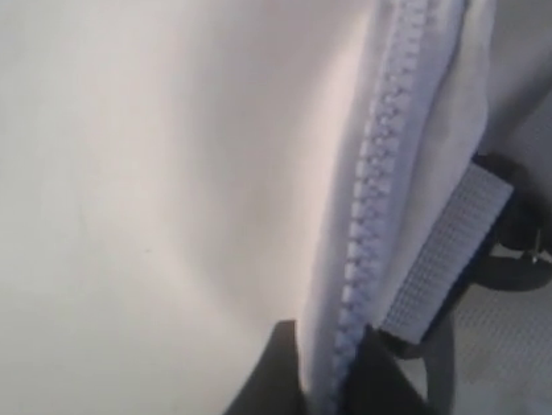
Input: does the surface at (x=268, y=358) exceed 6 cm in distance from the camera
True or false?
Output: True
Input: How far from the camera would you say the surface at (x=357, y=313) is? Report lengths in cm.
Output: 9.9 cm
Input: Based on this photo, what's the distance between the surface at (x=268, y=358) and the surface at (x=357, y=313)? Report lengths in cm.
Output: 1.6 cm
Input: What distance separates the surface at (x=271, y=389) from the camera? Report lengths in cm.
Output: 9.2 cm
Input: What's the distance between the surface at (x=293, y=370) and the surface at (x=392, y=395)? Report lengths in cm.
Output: 1.6 cm
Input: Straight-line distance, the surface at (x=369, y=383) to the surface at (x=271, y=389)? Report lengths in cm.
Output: 1.4 cm
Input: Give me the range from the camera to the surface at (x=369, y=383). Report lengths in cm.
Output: 9.2 cm
